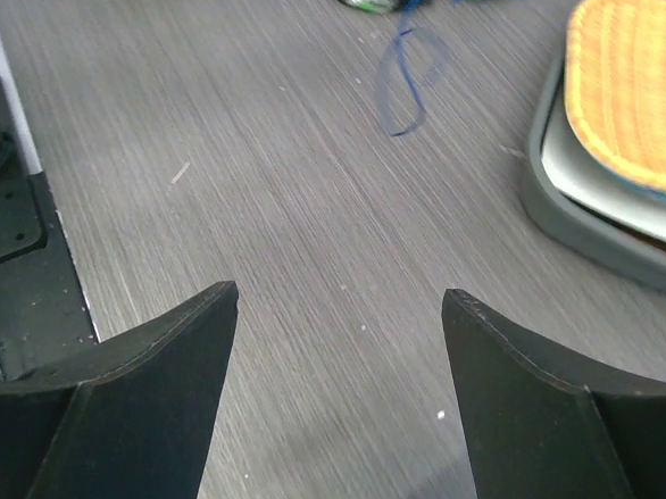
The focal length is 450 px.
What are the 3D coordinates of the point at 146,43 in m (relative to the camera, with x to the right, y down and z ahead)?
(-0.183, -0.201, 0.435)

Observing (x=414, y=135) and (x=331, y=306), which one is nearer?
(x=331, y=306)

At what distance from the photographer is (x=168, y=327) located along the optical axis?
0.339 feet

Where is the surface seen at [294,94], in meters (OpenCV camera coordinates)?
(-0.035, -0.144, 0.415)

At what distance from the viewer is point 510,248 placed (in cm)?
35.6

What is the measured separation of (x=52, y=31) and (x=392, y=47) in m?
0.334

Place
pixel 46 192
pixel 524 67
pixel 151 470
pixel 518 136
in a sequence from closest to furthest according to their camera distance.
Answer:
pixel 151 470, pixel 46 192, pixel 518 136, pixel 524 67

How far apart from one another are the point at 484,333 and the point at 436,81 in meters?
0.376

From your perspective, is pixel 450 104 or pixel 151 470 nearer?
pixel 151 470

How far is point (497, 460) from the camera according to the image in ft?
0.319

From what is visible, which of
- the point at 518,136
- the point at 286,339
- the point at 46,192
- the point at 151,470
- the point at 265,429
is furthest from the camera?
the point at 518,136

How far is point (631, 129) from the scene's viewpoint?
32.6 cm

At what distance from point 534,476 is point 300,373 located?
0.806 ft

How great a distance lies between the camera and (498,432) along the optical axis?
0.096 metres

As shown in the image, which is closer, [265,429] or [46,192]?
[265,429]

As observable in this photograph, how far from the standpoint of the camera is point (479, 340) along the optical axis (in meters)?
0.109

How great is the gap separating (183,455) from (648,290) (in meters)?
0.373

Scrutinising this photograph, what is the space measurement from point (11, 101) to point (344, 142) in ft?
0.984

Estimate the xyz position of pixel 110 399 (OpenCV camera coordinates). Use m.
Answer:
(-0.036, 0.024, 0.073)

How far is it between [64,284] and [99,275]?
2.5 cm

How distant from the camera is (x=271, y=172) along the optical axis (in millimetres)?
380

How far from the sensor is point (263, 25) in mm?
450

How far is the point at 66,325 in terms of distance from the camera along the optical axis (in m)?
0.319
